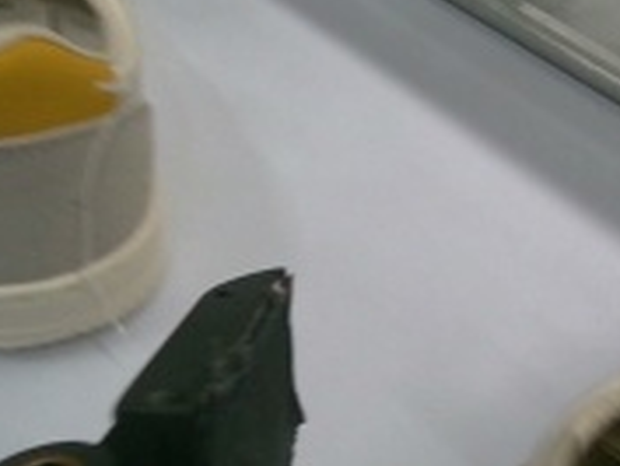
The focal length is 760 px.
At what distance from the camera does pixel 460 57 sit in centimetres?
28.6

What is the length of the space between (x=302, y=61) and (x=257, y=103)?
0.029 m

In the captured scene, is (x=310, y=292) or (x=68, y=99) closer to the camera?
(x=68, y=99)

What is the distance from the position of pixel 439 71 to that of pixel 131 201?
140mm

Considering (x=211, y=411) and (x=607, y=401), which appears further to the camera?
(x=607, y=401)

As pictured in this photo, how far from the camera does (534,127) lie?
0.257m

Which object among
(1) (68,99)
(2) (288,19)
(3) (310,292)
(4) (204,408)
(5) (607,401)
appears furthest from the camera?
(2) (288,19)

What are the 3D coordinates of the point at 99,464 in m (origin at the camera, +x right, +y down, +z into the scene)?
(-0.018, 0.020, 0.069)

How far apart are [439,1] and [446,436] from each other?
0.659 feet

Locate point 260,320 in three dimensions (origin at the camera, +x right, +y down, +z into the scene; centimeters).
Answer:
(-0.5, 1.0, 8.7)

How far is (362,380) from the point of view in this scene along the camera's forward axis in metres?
0.186

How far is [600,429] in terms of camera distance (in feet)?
0.389

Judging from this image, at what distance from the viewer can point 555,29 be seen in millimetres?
297

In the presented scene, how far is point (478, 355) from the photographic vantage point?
19.1 cm

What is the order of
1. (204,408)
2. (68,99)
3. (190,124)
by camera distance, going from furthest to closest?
(190,124), (68,99), (204,408)

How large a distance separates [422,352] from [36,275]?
0.297 ft

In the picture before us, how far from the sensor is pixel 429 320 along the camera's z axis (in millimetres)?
199

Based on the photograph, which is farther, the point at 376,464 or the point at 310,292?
the point at 310,292

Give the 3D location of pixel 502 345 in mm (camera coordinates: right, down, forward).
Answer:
(50, 29, 193)

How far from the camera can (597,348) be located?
19.3 cm

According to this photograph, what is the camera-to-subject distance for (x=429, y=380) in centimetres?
18.6

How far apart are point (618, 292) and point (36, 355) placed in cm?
15.2

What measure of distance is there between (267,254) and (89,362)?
0.176ft
